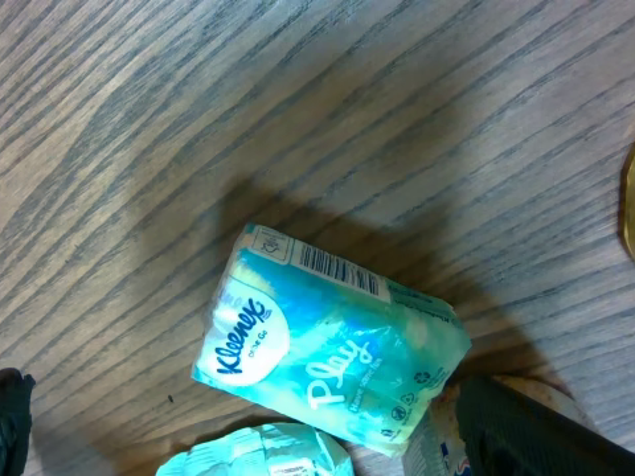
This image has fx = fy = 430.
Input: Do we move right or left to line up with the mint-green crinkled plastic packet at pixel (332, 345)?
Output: right
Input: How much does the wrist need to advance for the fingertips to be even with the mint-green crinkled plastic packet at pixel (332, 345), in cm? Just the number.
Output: 3.1
